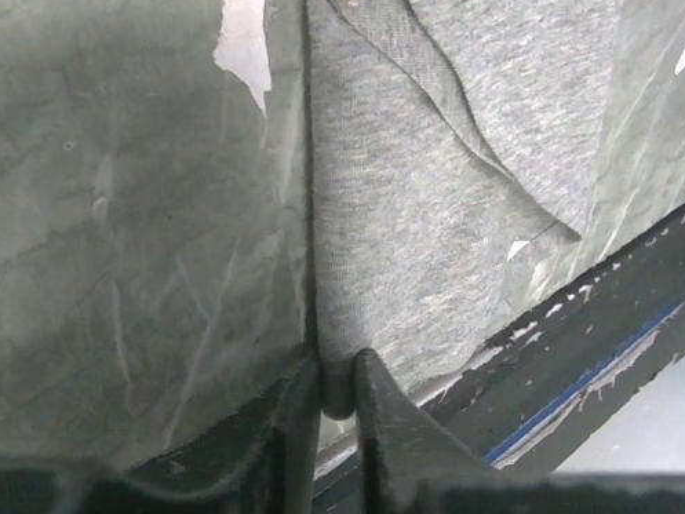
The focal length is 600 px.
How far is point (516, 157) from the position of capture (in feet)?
0.487

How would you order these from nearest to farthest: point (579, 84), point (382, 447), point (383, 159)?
1. point (382, 447)
2. point (383, 159)
3. point (579, 84)

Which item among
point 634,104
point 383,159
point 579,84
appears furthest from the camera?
point 634,104

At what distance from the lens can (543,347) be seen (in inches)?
9.29

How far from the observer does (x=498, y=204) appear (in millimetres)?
159

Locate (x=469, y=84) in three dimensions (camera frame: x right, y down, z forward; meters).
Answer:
(0.028, -0.037, 0.130)

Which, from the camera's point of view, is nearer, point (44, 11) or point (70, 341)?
point (44, 11)

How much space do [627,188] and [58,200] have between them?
20.3 centimetres

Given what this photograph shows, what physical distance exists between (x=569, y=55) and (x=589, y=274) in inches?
4.69

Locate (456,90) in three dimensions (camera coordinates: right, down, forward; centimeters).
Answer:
(2.5, -3.6, 13.1)

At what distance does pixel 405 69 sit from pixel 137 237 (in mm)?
62

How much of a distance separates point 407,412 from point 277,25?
0.236ft

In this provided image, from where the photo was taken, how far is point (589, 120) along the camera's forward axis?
0.157 meters

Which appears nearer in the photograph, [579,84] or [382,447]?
[382,447]

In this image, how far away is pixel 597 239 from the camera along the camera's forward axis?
0.746 feet

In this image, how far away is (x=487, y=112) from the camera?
5.39 inches

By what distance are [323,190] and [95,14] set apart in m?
0.054

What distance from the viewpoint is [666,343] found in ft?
1.079

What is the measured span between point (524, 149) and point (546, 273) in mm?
77

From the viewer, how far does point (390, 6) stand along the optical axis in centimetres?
11.5

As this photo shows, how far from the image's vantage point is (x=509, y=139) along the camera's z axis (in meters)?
0.144

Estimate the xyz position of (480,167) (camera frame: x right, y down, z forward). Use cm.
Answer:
(3.4, -2.2, 14.7)

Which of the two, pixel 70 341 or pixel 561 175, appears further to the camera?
pixel 561 175
